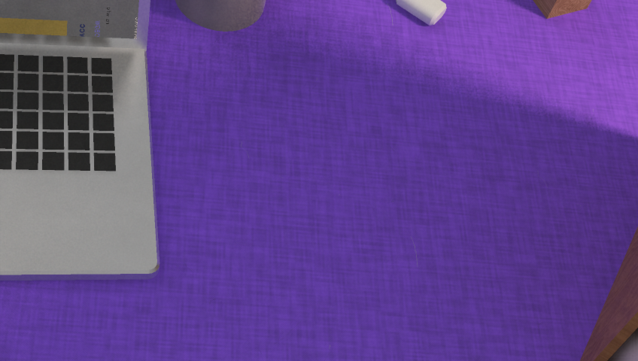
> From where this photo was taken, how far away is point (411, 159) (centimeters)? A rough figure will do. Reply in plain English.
The camera is 94 cm from point (411, 159).
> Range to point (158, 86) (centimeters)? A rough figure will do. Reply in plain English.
93 cm or so.
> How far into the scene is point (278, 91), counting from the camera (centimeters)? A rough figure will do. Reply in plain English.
Looks like 96 cm.
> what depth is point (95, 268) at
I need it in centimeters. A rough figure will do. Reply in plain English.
I'd estimate 81 cm.
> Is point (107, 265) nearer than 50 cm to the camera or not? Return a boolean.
false
